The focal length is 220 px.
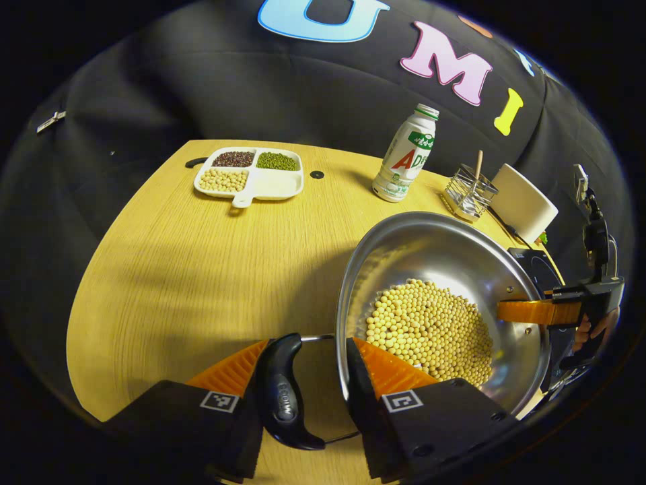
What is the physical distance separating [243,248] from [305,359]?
13.6 centimetres

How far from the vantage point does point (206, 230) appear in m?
0.213

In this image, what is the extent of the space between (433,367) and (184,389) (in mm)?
191

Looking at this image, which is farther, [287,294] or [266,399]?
[287,294]

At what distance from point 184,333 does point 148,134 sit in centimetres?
55.3

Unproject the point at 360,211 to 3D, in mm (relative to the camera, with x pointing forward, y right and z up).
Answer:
(314, 56, 52)

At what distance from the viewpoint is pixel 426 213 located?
0.624 ft

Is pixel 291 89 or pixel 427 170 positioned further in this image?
pixel 427 170

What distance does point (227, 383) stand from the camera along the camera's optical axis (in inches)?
2.83

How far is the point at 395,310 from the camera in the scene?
0.616ft

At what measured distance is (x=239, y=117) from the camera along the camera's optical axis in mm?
414

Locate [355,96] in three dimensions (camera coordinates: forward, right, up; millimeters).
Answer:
(445, 93, 440)

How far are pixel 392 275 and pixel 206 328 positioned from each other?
0.593ft

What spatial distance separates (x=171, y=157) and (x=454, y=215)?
591mm

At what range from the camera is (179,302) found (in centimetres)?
15.0

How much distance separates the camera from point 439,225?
7.64 inches

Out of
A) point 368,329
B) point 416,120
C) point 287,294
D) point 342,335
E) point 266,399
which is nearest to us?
point 266,399

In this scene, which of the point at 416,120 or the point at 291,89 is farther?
the point at 291,89

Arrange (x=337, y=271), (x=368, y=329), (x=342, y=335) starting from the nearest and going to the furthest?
(x=342, y=335)
(x=368, y=329)
(x=337, y=271)

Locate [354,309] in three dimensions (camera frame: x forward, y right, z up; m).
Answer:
(0.169, 0.026, -0.062)

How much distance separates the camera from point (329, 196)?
32.2cm

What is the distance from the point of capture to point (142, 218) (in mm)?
193

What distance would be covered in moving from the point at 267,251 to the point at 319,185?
17.4 cm
